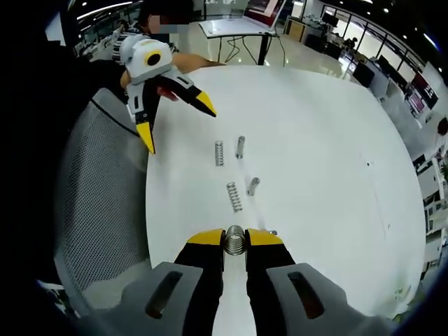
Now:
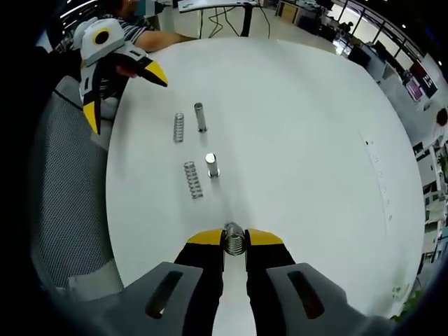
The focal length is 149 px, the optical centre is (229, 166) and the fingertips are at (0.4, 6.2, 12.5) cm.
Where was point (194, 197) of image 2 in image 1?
[236, 210]
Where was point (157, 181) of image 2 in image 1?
[203, 198]
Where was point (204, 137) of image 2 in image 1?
[241, 162]
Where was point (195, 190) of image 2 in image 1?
[237, 205]
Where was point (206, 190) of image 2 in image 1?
[244, 205]
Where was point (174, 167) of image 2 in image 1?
[217, 187]
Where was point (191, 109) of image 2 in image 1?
[228, 137]
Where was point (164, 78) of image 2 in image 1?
[212, 108]
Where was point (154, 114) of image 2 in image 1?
[192, 138]
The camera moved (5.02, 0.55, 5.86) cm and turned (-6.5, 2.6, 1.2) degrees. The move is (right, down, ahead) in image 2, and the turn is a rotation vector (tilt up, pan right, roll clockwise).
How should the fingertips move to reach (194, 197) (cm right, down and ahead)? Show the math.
Match in image 1: (236, 210)
Lens distortion: small
With the camera's turn undone = (236, 210) rotated by (6.5, -2.6, -1.2) degrees = (230, 192)
Parallax in x = 230 - 194 = 36 px
Pixels from centre = 230 - 229 = 1 px
Depth = (focal length * move right - pixels from centre * move ahead) / parallax = (149 * 5.02 - 1 * 5.86) / 36 = (747.98 - 5.86) / 36 = 742.12 / 36 = 20.6 cm
Right of the camera ~ -5.0 cm
Down from the camera ~ 4.4 cm
From the fingertips = (right, down, depth) - fingertips = (-5.0, 4.4, 20.6) - (0.4, 6.2, 12.5) = (-5.4, -1.8, 8.1) cm
Between the fingers? no
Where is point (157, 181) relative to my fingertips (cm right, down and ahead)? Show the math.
Match in image 1: (203, 198)
Lens distortion: too large to triangulate
Depth by eye ~ 20.6 cm
Right of the camera ~ -10.9 cm
Down from the camera ~ 2.3 cm
From the fingertips = (right, down, depth) - fingertips = (-10.9, 2.3, 20.6) - (0.4, 6.2, 12.5) = (-11.3, -3.9, 8.1) cm
Between the fingers? no
